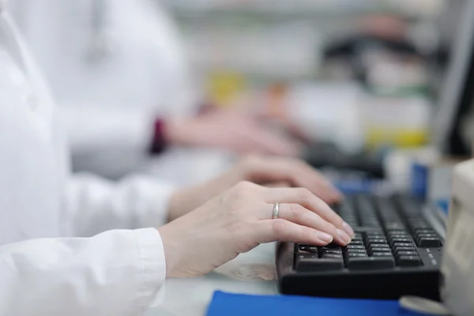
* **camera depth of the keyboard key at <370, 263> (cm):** 72.3
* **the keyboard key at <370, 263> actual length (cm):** 3.7
